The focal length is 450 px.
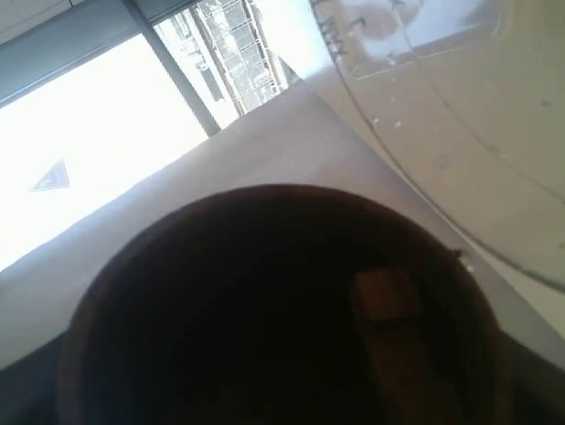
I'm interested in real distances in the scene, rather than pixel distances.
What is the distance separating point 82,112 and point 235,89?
82.2cm

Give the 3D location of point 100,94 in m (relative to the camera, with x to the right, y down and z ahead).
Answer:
(-0.792, -0.511, 1.939)

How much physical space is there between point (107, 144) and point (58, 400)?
1903 mm

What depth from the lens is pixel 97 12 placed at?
198.8 cm

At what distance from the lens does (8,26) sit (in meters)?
1.972

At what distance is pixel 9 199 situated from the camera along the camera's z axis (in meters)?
1.703

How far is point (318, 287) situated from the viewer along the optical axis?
108 mm

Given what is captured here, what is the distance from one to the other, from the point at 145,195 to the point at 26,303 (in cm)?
20.3

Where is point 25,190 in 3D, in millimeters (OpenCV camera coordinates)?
(-990, -83, 1735)

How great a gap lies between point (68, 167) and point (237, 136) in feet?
4.440

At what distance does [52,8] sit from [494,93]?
2.207 metres

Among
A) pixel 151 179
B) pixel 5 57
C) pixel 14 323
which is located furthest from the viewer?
pixel 5 57

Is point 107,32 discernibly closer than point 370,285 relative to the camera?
No

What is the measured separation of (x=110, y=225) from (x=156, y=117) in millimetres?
1304

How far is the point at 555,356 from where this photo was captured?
0.480 metres

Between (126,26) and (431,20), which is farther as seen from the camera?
(126,26)

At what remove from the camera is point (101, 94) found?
1.937m

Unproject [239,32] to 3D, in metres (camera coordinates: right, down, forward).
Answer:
(-0.240, -0.992, 2.453)

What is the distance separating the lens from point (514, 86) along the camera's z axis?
0.293 meters

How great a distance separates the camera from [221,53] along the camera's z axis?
2448 mm

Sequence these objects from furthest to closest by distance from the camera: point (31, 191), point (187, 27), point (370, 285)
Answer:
point (187, 27), point (31, 191), point (370, 285)

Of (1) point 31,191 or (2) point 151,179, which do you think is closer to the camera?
(2) point 151,179

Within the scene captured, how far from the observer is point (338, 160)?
60.8 centimetres
